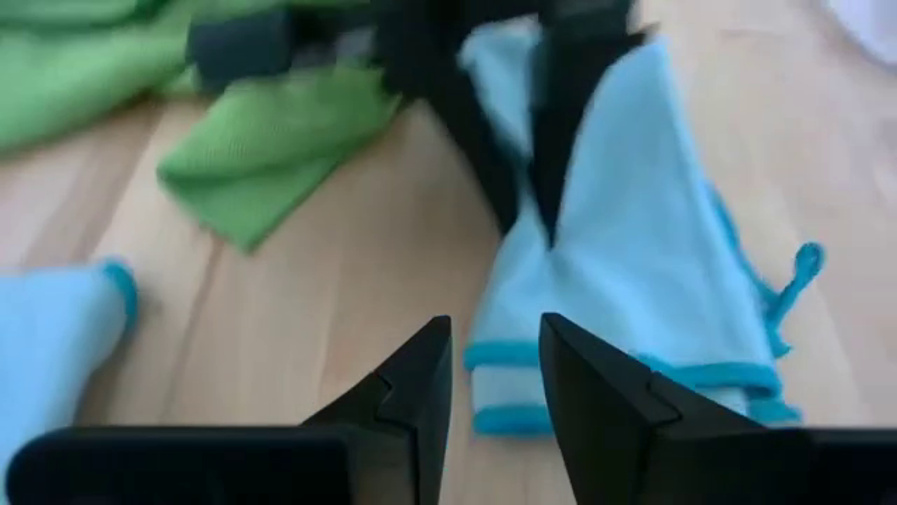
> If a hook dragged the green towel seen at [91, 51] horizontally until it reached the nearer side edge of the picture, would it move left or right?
left
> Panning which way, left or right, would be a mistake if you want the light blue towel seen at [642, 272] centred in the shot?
left
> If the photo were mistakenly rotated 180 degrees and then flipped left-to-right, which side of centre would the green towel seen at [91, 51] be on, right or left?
left
